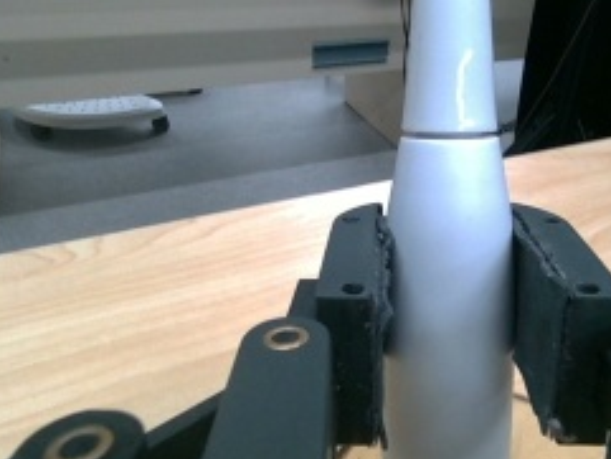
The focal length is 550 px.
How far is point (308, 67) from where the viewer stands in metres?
1.338

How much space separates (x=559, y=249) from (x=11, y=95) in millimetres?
1273

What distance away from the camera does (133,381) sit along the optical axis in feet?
0.873

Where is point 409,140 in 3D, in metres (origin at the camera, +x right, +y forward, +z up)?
(0.018, 0.094, 0.015)

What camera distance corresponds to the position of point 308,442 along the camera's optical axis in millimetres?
54

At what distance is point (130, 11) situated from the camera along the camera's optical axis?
1.146 metres

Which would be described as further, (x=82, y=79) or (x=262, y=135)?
(x=262, y=135)

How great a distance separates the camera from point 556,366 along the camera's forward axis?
0.074 m

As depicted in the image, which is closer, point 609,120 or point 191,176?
point 609,120

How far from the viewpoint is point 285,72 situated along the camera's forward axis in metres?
1.327

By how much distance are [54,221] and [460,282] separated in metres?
1.395

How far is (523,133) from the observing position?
50.57 inches

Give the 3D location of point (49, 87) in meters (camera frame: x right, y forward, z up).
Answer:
(-0.508, 1.181, 0.287)

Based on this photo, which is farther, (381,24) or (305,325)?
(381,24)

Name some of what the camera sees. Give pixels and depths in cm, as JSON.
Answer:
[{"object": "white toothbrush handle", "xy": [450, 285], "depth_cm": 9.0}]

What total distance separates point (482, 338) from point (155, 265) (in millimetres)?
271

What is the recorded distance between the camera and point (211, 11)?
3.924ft

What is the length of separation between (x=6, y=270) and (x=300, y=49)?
42.70 inches
